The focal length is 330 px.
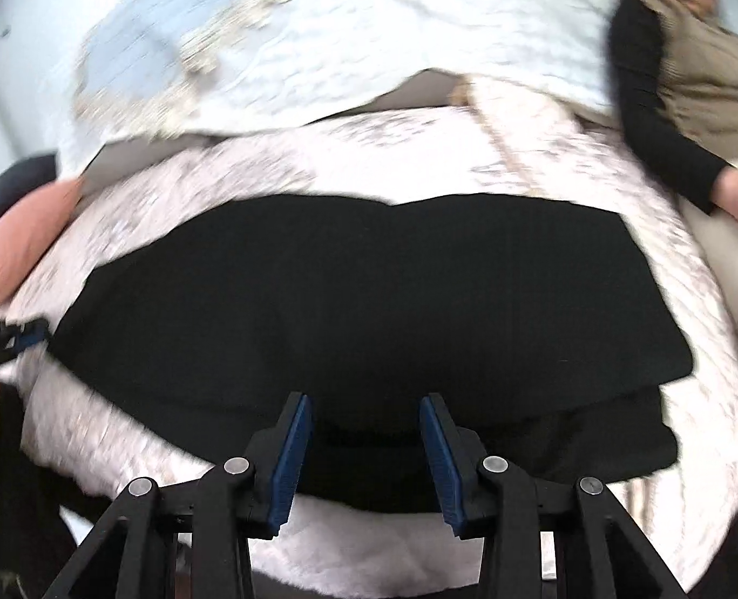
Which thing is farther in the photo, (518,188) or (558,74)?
(558,74)

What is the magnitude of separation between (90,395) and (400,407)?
0.876 ft

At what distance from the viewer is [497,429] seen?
13.9cm

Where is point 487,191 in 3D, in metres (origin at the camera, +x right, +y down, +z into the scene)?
(0.107, -0.099, 0.277)

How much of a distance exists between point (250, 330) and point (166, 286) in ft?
0.435

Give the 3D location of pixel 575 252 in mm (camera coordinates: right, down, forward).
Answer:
(138, -33, 191)

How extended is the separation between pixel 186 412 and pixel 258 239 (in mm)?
158

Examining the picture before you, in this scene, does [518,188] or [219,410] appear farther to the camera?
[518,188]

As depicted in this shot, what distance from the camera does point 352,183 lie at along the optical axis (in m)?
0.328

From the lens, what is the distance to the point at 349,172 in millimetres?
346

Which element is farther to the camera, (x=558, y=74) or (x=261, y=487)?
(x=558, y=74)

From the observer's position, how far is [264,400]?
0.594ft

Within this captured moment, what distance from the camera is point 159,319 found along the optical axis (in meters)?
0.248

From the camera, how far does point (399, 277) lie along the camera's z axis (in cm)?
21.2

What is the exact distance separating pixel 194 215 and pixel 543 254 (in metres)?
0.381

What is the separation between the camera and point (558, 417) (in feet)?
0.434

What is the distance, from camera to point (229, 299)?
241 mm

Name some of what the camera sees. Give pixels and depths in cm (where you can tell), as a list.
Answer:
- tan vest (700, 79)
- pants (365, 301): 20.7 cm
- lace cover (365, 36)
- salmon pillow (25, 230)
